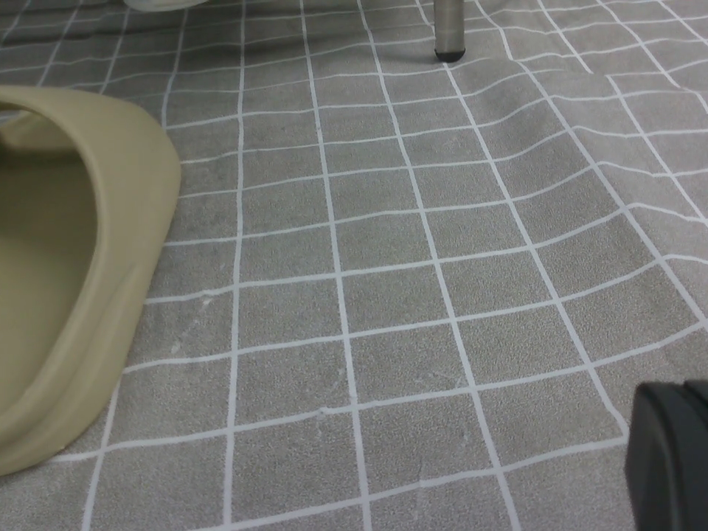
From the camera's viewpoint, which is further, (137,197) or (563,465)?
(137,197)

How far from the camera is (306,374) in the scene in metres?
0.29

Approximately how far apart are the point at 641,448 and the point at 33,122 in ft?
1.19

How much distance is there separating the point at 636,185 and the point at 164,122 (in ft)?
0.99

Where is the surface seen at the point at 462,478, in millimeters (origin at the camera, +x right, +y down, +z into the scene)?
(40, 79, 246)

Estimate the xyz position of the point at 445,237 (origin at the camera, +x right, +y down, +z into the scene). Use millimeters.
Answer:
(48, -15, 345)

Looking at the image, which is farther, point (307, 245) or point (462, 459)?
point (307, 245)

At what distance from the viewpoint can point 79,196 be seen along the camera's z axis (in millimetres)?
366

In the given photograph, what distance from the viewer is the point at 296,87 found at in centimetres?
47.7

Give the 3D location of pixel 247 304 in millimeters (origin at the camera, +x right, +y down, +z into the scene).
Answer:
(-51, 19, 324)

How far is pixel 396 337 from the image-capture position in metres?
0.30

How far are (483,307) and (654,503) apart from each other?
0.20 m

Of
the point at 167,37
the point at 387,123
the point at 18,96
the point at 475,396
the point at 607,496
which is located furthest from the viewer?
the point at 167,37

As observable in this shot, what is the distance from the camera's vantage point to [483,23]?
526 millimetres

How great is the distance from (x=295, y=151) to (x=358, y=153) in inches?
1.57

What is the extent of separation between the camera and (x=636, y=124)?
40.3 centimetres

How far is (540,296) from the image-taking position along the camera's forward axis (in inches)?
12.12

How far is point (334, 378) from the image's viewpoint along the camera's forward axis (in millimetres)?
286

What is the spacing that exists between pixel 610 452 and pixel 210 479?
151mm

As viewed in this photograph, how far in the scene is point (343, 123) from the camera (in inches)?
17.20

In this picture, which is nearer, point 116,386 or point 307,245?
point 116,386

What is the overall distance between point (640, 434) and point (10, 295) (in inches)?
11.49

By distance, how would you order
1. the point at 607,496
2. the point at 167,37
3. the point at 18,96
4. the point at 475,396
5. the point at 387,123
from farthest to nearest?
the point at 167,37 → the point at 387,123 → the point at 18,96 → the point at 475,396 → the point at 607,496
